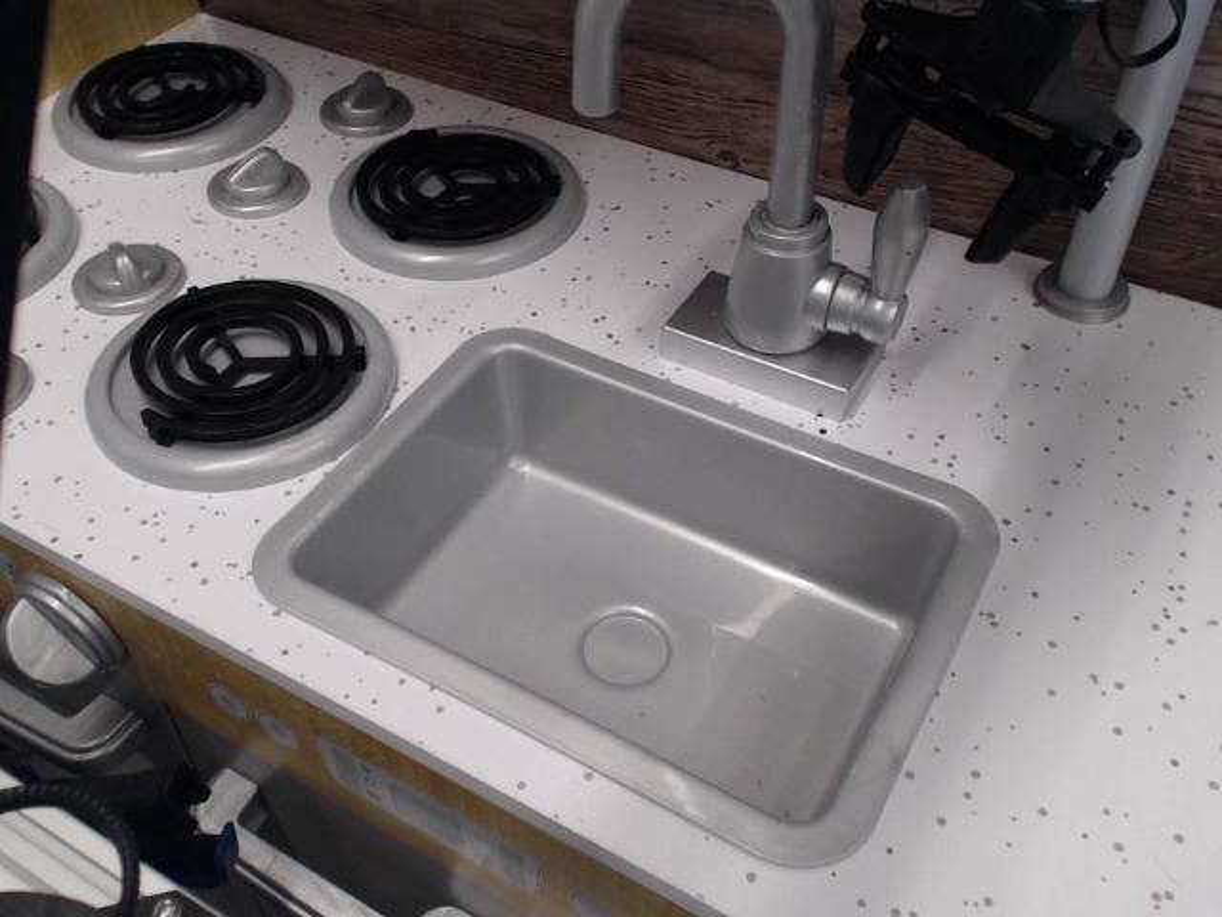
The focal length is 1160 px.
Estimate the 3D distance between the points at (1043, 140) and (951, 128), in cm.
3.1
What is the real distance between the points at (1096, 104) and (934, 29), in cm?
6.0
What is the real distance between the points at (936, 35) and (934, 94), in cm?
2.0
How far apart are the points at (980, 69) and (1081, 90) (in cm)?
3.9
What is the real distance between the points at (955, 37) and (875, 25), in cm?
2.8
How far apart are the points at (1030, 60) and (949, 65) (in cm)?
2.9
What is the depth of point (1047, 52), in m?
0.365
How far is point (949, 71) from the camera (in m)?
0.389
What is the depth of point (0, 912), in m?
0.257
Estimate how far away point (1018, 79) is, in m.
0.376
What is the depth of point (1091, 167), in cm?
39.5
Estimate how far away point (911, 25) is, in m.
0.398
